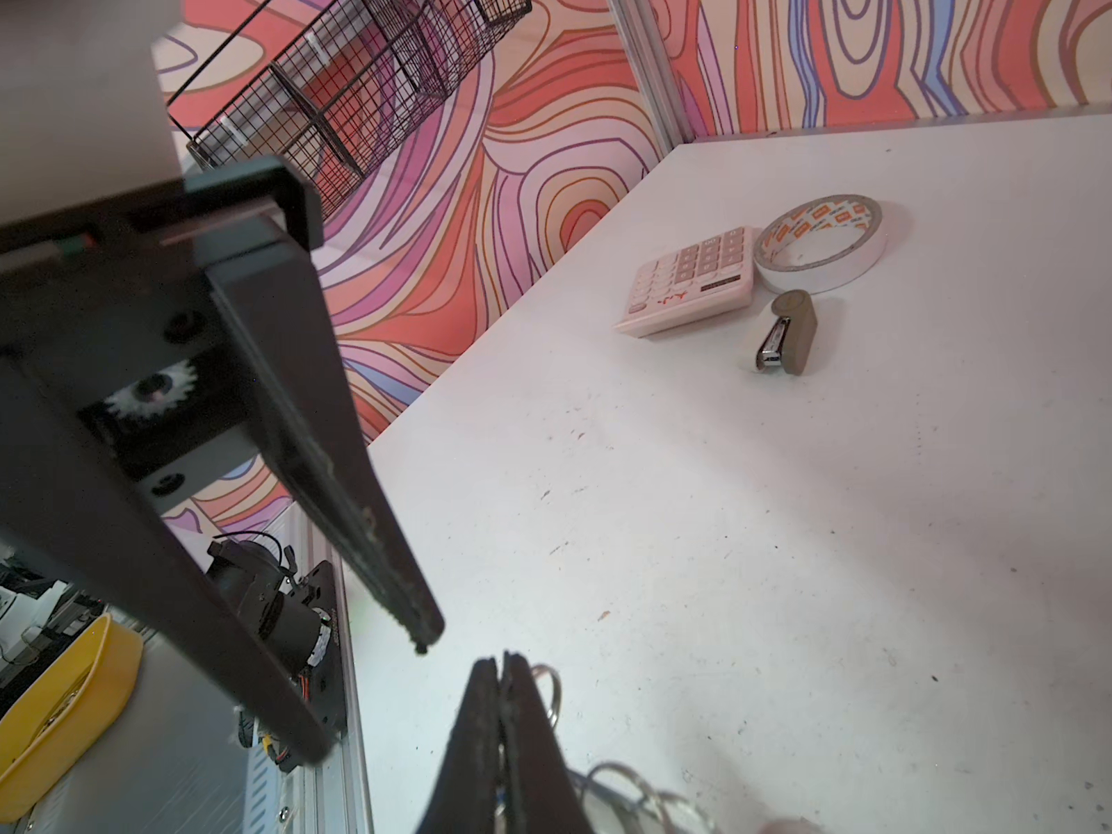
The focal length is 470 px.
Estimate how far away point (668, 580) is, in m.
0.31
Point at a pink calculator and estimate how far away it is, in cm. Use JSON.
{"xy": [689, 285], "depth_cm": 44.4}
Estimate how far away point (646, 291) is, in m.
0.48
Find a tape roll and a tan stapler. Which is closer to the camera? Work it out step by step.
Tape roll: at (841, 210), depth ~ 40.1 cm
Tan stapler: at (781, 331), depth ~ 35.1 cm
Compare the depths: 35.1 < 40.1
Closer to the camera: tan stapler
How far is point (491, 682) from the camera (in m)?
0.08
